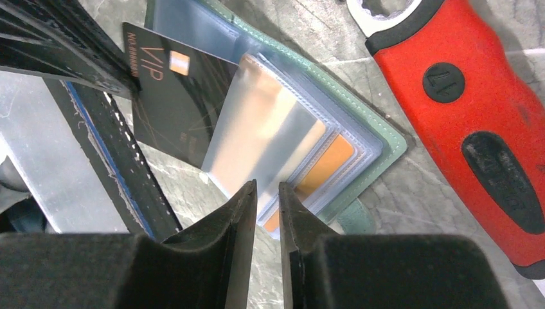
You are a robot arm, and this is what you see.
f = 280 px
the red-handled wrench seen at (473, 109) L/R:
right
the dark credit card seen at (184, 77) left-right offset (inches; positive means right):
-1.5
